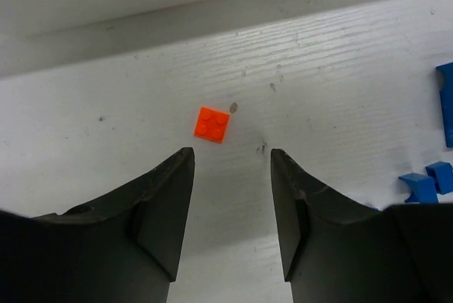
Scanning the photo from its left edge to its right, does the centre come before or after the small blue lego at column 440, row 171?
Before.
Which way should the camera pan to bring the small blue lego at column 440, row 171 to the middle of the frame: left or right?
Right.
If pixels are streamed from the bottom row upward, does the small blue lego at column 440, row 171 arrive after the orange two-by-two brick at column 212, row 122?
No.
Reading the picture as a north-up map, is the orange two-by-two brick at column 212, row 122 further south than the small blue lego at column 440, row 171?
No.
